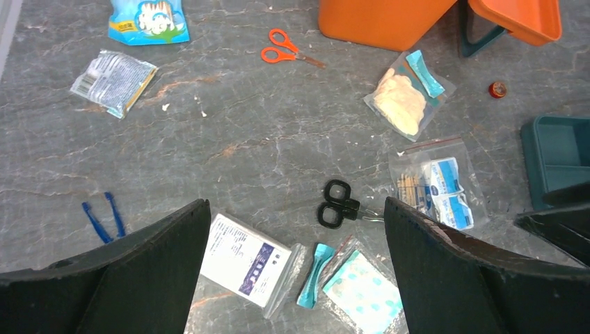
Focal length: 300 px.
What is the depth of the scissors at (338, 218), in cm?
37.7
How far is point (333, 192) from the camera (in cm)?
38.8
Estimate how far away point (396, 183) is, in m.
0.399
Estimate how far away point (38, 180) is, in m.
0.332
